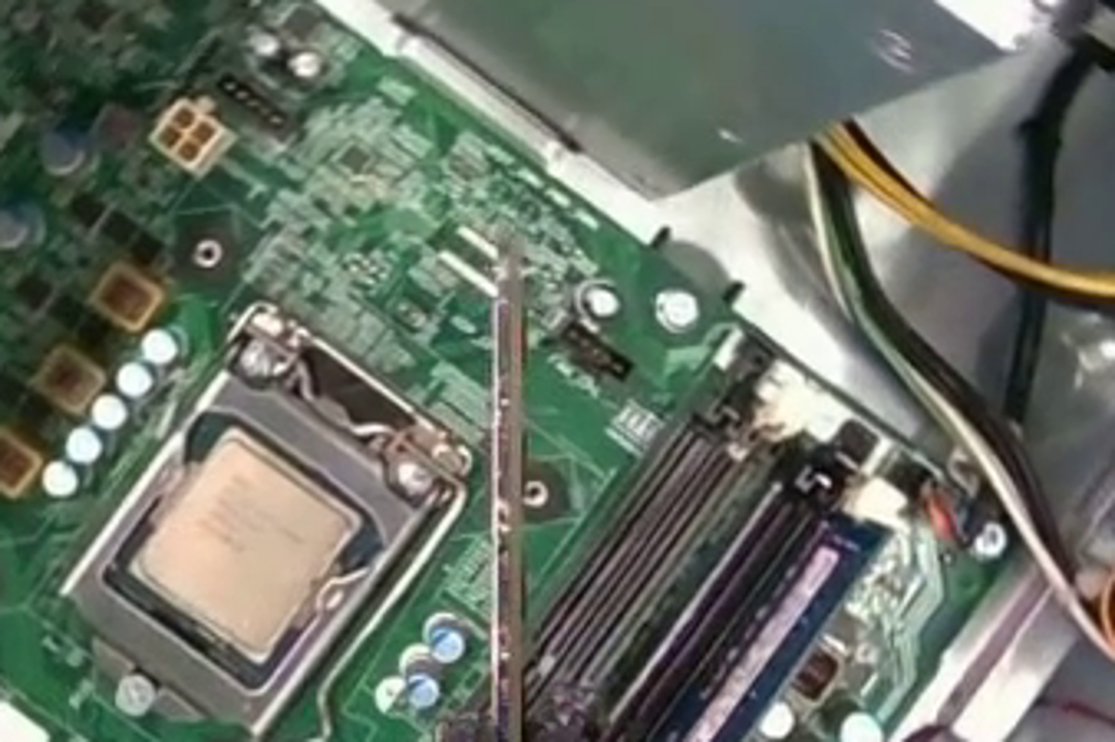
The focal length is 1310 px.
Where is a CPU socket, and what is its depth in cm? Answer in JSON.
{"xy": [285, 506], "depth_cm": 23.5}
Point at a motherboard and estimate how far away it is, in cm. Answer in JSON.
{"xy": [28, 565], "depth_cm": 24.0}
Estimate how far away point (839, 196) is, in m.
0.235
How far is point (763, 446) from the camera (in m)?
0.238
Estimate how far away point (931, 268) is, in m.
0.257
